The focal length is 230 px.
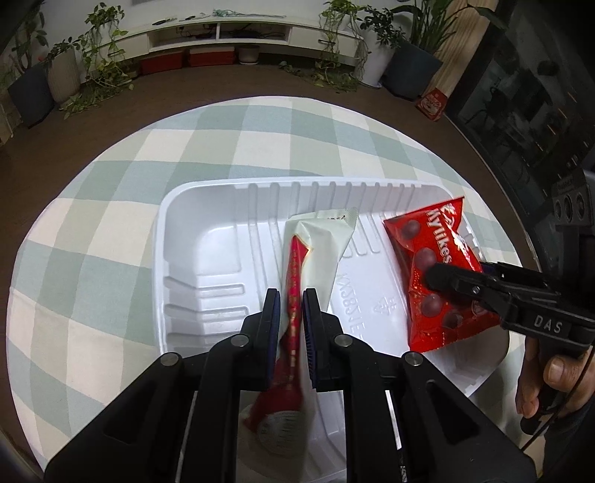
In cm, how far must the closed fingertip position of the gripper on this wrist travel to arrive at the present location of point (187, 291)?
6.8

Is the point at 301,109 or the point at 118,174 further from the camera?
the point at 301,109

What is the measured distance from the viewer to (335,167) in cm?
23.9

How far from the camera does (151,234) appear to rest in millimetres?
167

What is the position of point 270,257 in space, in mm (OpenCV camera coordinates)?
(-16, 14, 176)

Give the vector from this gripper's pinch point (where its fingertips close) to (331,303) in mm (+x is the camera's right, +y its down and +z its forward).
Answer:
(31, 14, 37)

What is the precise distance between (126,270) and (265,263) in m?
0.11

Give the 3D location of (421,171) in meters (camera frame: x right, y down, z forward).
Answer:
(0.182, -0.094, 0.273)

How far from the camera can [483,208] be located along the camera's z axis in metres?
0.28

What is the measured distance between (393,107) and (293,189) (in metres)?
1.95

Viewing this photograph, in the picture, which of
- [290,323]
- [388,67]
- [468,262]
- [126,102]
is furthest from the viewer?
[388,67]

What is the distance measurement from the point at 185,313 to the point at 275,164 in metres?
0.17

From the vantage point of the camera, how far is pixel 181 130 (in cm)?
23.2

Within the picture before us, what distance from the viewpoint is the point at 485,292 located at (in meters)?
0.12

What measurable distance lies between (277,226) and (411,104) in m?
2.41

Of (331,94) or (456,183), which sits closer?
(456,183)

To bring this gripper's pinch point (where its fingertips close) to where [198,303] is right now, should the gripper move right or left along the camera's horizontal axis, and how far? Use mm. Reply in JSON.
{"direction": "left", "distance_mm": 63}

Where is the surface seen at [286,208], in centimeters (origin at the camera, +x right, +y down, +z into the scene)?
(-0.3, -2.5, 18.7)

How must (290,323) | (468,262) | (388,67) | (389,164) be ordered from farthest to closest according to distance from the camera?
(388,67), (389,164), (468,262), (290,323)

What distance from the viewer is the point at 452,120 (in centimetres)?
194.8

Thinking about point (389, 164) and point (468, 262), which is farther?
point (389, 164)

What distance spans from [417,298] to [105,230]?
0.906ft

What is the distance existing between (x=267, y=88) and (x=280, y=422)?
1.59 m

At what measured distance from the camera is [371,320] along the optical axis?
0.548 ft

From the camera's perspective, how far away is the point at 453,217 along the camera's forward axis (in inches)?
6.75

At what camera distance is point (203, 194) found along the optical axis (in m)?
0.16

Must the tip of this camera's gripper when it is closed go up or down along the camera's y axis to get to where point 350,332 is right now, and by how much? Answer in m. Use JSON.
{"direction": "down", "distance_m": 0.035}
